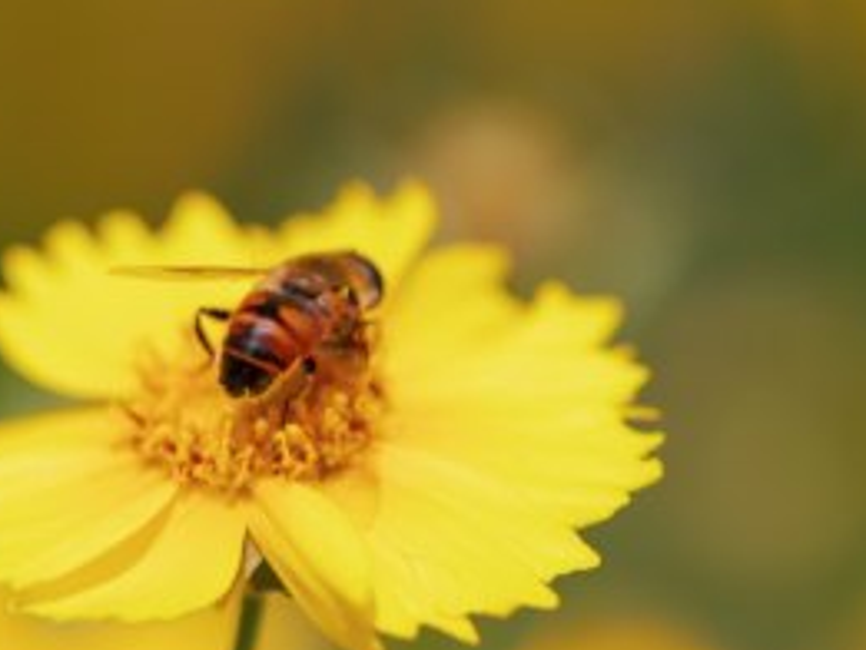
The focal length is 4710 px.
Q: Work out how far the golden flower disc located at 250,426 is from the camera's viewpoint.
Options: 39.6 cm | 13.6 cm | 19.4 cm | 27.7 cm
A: 27.7 cm
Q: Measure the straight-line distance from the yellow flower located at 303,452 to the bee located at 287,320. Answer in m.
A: 0.008 m
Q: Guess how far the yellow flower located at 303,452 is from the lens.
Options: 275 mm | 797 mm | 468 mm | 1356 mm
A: 275 mm
